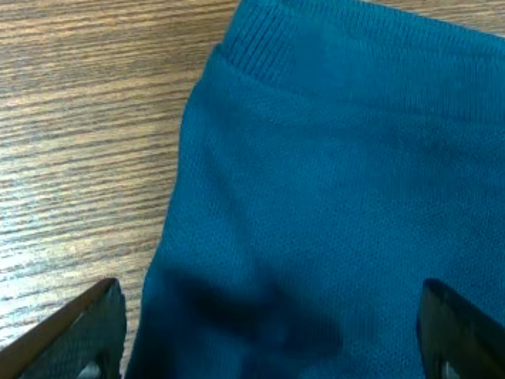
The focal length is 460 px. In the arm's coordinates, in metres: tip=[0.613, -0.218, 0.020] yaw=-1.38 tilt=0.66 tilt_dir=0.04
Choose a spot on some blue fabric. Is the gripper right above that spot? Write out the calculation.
Blue fabric: pixel (411, 151)
Where the gripper would land: (260, 289)
Gap right in the picture ~ 0.039 m
Gap up in the picture ~ 0.035 m
Picture right, in the arm's axes = (cos(yaw), sin(yaw)) = (cos(-1.38), sin(-1.38)) = (0.190, -0.982)
Picture up, in the arm's axes = (-sin(yaw), cos(yaw)) = (0.982, 0.190)
Move = gap right * picture right + gap up * picture up = 0.039 * (0.190, -0.982) + 0.035 * (0.982, 0.190) = (0.042, -0.032) m
New position = tip + move = (0.613, -0.218) + (0.042, -0.032) = (0.655, -0.250) m
Length of the move = sqrt(0.042**2 + (-0.032)**2) = 0.053 m
Lined up (within 0.02 m)? 0.053 >= 0.02, so no
